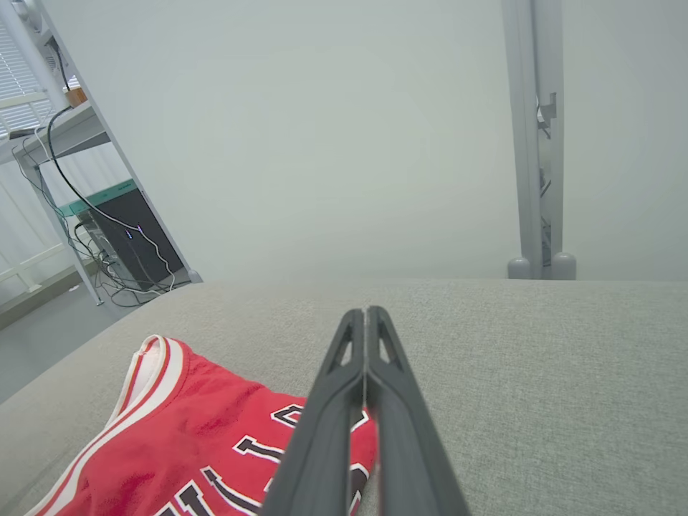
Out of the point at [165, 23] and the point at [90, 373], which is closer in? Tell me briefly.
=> It looks like the point at [90, 373] is nearer.
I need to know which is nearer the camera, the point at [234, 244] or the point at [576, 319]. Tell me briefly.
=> The point at [576, 319] is closer.
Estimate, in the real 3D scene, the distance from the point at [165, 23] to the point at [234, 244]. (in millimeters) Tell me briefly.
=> I'd say 501 millimeters.
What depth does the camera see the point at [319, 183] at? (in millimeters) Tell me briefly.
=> Roughly 765 millimeters from the viewpoint.
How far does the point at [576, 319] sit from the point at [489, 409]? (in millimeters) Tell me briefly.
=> 124 millimeters
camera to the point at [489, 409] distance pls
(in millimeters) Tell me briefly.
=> Close to 224 millimeters.
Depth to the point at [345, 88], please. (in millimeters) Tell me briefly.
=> 646 millimeters from the camera.
